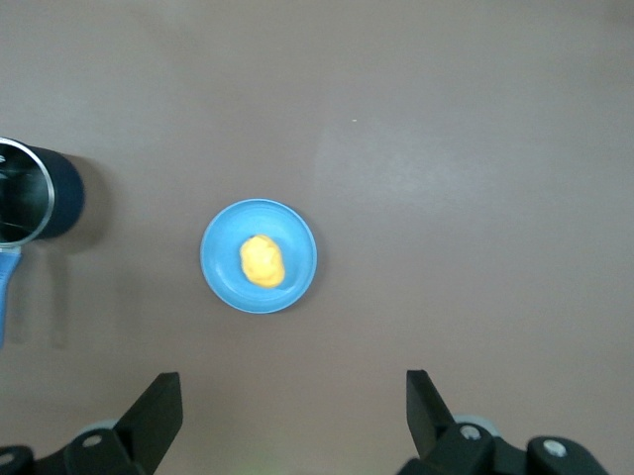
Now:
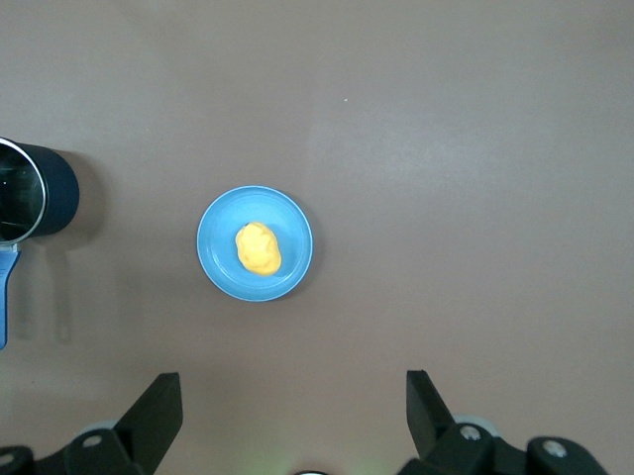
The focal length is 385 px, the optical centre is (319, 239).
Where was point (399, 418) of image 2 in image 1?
[393, 434]
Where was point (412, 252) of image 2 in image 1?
[412, 271]
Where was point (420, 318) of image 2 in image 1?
[418, 335]
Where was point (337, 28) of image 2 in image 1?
[349, 51]
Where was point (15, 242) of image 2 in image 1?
[17, 245]
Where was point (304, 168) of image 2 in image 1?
[311, 184]
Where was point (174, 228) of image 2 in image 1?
[179, 237]
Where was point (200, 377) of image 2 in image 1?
[196, 387]
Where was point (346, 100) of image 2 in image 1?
[354, 120]
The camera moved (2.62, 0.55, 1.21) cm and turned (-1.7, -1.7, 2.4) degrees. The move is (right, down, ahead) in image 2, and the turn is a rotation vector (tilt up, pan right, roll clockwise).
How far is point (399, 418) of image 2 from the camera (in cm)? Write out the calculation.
In image 1: (393, 434)
Lens distortion: small
With the camera's turn undone = (393, 434) rotated by (1.7, 1.7, -2.4) degrees = (412, 418)
Parallax in x = 412 - 399 = 13 px
Pixels from centre = 412 - 319 = 93 px
Depth = (focal length * move right - pixels from centre * move ahead) / parallax = (385 * 2.62 - 93 * 1.21) / 13 = (1008.7 - 112.53) / 13 = 896.17 / 13 = 68.9 cm
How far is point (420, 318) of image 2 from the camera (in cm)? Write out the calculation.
In image 1: (418, 335)
Lens distortion: small
With the camera's turn undone = (418, 335) rotated by (1.7, 1.7, -2.4) degrees = (433, 319)
Parallax in x = 433 - 420 = 13 px
Pixels from centre = 433 - 319 = 114 px
Depth = (focal length * move right - pixels from centre * move ahead) / parallax = (385 * 2.62 - 114 * 1.21) / 13 = (1008.7 - 137.94) / 13 = 870.76 / 13 = 67.0 cm
